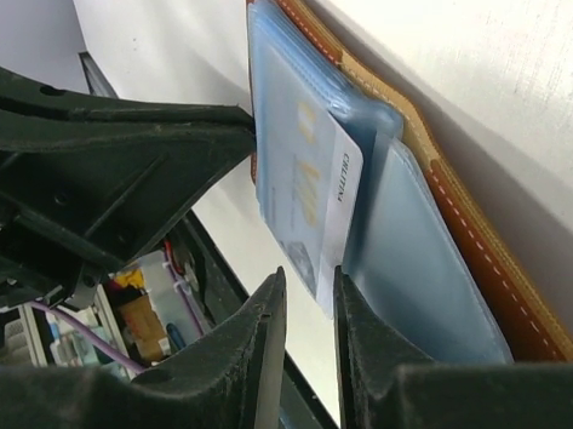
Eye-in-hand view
Where, left or right, would the card holder at (405, 263) be in a left-right mirrored copy of the picture? -> Left.
For someone facing the lens head-on, which arm, right or left, would have to reach across their body to touch the card holder at (405, 263)? -> Right.
